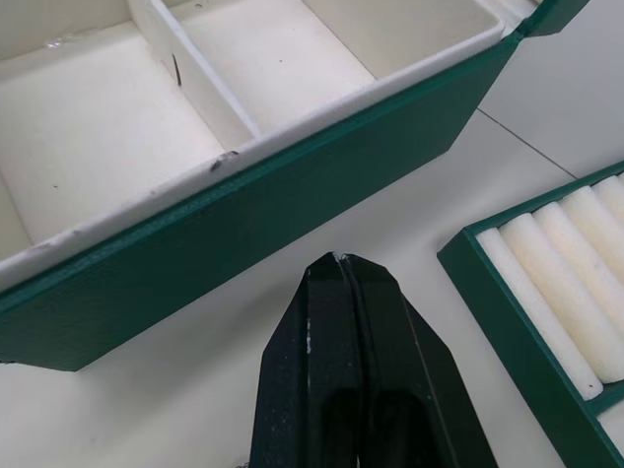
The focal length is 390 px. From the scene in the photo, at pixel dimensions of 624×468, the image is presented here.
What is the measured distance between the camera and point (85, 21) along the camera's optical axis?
160 mm

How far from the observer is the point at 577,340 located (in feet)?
0.414

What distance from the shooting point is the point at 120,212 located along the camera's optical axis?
0.078m

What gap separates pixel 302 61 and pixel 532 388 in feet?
0.547

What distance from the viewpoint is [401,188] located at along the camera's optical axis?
16.6 cm

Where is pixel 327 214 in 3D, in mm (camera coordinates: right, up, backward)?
(6, 7, -144)

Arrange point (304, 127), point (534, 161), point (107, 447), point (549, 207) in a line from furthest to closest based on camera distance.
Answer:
point (534, 161) > point (549, 207) > point (107, 447) > point (304, 127)

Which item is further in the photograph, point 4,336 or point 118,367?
point 118,367

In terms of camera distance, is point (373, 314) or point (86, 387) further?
point (86, 387)

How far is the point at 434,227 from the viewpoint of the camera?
0.526 feet

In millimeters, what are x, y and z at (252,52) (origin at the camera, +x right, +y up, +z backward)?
(-28, 87, -183)

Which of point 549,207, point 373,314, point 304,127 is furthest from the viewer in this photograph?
point 549,207

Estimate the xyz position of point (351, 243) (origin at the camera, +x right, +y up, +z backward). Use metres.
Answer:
(0.015, -0.004, -0.151)

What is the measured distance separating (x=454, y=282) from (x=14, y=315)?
0.137 meters

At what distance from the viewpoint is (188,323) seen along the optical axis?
0.129 m

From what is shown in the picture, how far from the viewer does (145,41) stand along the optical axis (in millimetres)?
177

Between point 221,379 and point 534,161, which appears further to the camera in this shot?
point 534,161

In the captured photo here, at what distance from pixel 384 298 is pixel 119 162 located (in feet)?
0.424

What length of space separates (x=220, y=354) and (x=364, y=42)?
148 millimetres

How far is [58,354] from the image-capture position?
0.340 feet

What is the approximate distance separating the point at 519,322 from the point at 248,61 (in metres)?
0.157

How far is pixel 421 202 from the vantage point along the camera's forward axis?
0.164m

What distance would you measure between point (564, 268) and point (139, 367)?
0.490 feet
